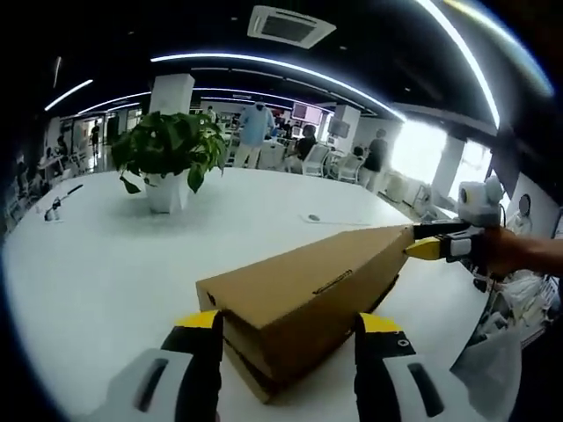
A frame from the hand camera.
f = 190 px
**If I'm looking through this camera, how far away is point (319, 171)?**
Point (319, 171) lies at roughly 108.5 in from the camera.

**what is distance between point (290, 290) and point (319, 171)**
A straight line from point (290, 290) to point (319, 171) would be 111.3 in long.

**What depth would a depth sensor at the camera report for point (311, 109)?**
From where the picture was taken, point (311, 109) is about 109.0 in away.

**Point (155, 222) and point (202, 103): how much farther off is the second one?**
The depth of point (202, 103) exceeds that of point (155, 222) by 154.5 in.

